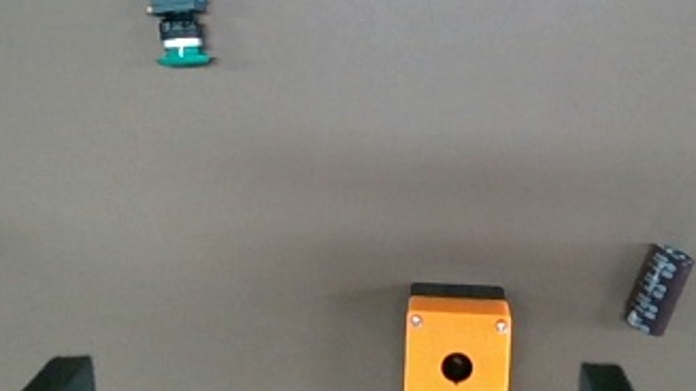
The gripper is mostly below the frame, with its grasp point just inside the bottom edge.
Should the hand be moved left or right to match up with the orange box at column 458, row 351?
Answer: The orange box at column 458, row 351? right.
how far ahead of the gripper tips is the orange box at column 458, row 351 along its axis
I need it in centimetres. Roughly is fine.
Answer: 39cm in the pointing direction.
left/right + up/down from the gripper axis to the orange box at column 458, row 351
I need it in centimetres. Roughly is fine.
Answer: Move the gripper 6cm right and 17cm down.
